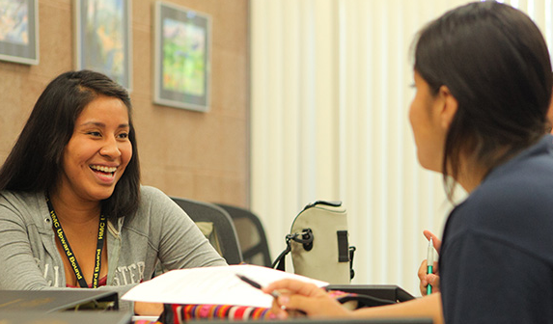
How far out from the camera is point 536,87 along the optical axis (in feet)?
3.25

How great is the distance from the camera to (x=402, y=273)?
173 inches

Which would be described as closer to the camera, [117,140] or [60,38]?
[117,140]

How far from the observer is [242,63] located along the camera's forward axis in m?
4.74

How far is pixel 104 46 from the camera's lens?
3.64 meters

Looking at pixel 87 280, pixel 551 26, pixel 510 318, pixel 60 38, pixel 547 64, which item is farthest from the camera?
pixel 551 26

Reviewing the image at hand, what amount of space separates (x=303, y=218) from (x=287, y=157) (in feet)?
7.37

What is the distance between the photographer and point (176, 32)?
4140 mm

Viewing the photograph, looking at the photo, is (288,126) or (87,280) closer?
(87,280)

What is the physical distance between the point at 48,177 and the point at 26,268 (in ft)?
1.20

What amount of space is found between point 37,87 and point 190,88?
1.11 metres

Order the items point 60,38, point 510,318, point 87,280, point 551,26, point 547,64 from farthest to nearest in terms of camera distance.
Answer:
point 551,26 → point 60,38 → point 87,280 → point 547,64 → point 510,318

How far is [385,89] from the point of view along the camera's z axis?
4443 millimetres

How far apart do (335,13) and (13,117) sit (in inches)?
85.9

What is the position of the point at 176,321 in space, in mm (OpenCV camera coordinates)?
(-165, 262, 1196)

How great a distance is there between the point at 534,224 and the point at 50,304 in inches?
28.5

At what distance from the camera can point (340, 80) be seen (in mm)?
4582

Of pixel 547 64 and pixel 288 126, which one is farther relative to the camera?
pixel 288 126

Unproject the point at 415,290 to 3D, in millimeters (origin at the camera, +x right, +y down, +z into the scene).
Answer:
(826, 765, 4316)

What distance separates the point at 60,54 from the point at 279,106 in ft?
5.35

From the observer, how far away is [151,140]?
156 inches

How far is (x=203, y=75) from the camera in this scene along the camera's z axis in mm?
4347

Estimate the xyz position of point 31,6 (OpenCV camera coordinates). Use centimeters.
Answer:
(-107, -68, 323)
